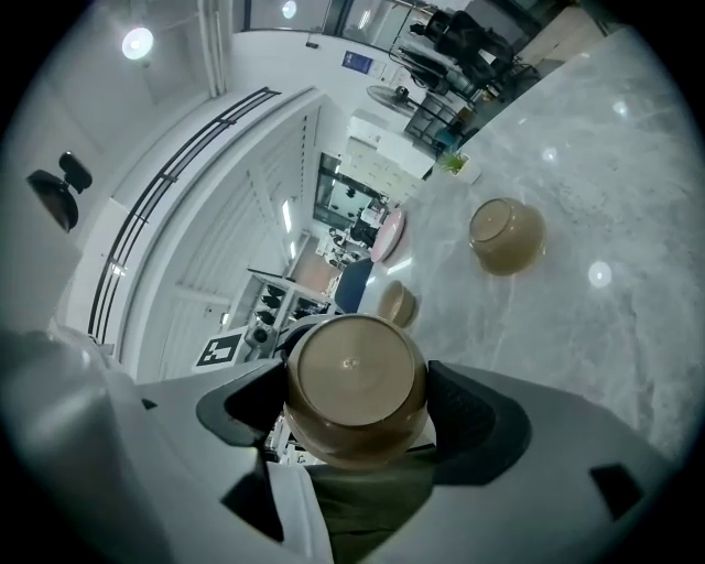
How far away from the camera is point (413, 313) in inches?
13.96

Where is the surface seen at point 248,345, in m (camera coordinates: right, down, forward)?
(-0.128, 0.080, 0.177)

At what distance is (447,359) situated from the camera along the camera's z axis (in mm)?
219

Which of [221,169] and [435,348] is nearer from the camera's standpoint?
[435,348]

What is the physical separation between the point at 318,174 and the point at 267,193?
2207 mm

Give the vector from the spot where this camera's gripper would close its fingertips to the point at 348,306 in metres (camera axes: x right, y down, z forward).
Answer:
(-0.021, 0.106, 0.886)

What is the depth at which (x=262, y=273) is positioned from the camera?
143.6 centimetres

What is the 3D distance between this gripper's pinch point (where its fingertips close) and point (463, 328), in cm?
20.4

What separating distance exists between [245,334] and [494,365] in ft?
1.01

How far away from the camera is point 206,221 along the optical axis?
1.53 meters

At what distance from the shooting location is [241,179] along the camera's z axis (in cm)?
198.8

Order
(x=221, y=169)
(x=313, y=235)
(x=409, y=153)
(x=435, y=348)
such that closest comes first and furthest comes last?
(x=435, y=348), (x=221, y=169), (x=409, y=153), (x=313, y=235)

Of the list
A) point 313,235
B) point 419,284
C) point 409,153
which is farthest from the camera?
point 313,235

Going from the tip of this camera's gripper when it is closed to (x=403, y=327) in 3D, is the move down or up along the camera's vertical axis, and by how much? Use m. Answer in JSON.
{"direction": "down", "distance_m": 0.055}

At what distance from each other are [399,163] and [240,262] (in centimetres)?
360.3

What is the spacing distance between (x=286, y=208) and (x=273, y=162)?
0.99m

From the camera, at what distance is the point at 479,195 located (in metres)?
0.27

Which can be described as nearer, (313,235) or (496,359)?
(496,359)

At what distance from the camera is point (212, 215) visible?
158.3cm

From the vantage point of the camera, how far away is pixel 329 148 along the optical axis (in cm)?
320.8

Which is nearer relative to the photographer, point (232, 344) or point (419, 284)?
point (232, 344)

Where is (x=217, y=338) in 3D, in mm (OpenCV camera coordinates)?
(-185, 80, 184)

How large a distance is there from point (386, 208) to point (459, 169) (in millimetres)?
4037

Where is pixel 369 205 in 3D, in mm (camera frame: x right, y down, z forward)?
(451, -2089, 4399)

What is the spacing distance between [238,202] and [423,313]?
2990 millimetres

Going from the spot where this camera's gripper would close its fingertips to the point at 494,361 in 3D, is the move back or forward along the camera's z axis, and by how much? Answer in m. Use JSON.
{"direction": "forward", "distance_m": 0.044}

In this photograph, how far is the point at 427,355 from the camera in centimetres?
26.2
